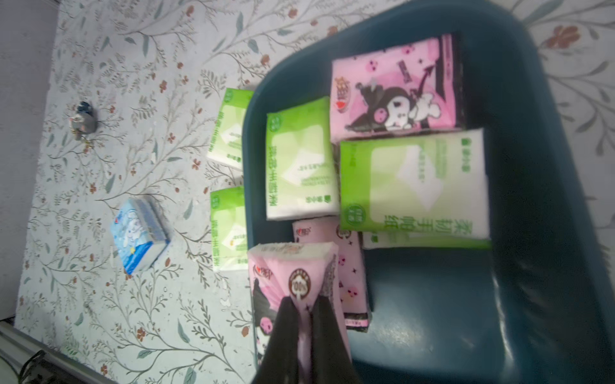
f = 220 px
Determine whether the light blue pack at (x=140, y=232) is down or up from the storage box at (x=466, y=316) in the image. up
What should the robot do to move the pink pack at (x=292, y=266) to where the storage box at (x=466, y=316) is? Give the distances along the camera's left/right, up/down and forward/back. Use centimeters. Count left and down and forward as positive. -11.5, 4.6, 4.3
Which way does the pink pack at (x=292, y=266) need to move relative to the camera to reach the light blue pack at (x=140, y=232), farther or closer? farther
Fingers open to 4 centimeters. Is the light blue pack at (x=140, y=232) narrow enough for them? True or false? false
Looking at this image, is the light blue pack at (x=140, y=232) placed to the right or the left of the storage box at (x=466, y=316)? left
